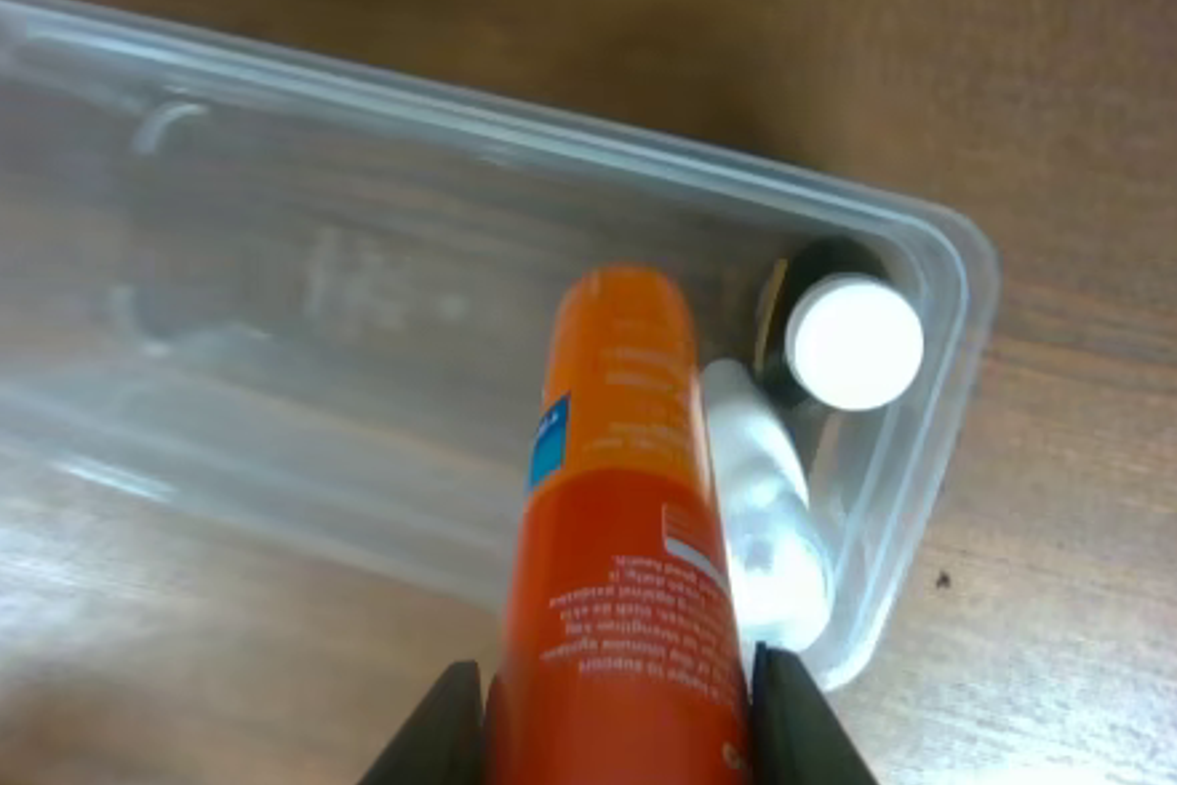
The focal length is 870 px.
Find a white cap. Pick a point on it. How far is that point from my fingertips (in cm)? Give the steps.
Where the fingertips would meet: pixel (572, 710), depth ≈ 9.5 cm
White cap: pixel (852, 340), depth ≈ 20.6 cm
Ahead = object depth - fingertip depth = 20.6 - 9.5 = 11.1 cm
Right of the fingertips ≈ 6.6 cm
Down from the fingertips ≈ -4.7 cm
Total distance = √(ahead² + right² + down²) = √(11.1² + 6.6² + (-4.7)²) = 13.7 cm
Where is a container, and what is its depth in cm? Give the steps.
Location: (228, 246)
Edge pixels: (342, 560), (453, 89)
Span in pixels = √((453 - 342)² + (560 - 89)²) = 484 px
Physical span ≈ 19.6 cm
Depth = focal length · physical span / span in pixels = 870 · 19.6 / 484 = 35.2 cm
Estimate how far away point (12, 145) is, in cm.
36.2
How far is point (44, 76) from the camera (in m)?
0.355
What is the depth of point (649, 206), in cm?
32.2
